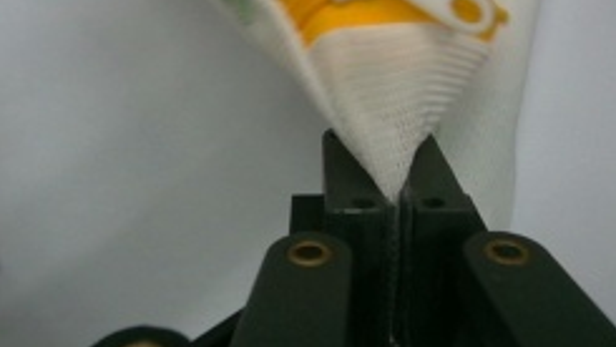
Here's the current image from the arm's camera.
**Question:** How long would a straight line from pixel <177, 142> to pixel <556, 343> be in cm?
**Answer:** 11

**Question:** How long would a straight line from pixel <71, 1> to pixel <416, 76> be in cm?
**Answer:** 11

**Question:** How long would a straight line from pixel <164, 116> to pixel <222, 23> be in cm?
**Answer:** 3

**Question:** camera to pixel <164, 116> distance pls
Give it in cm.
**Answer:** 14

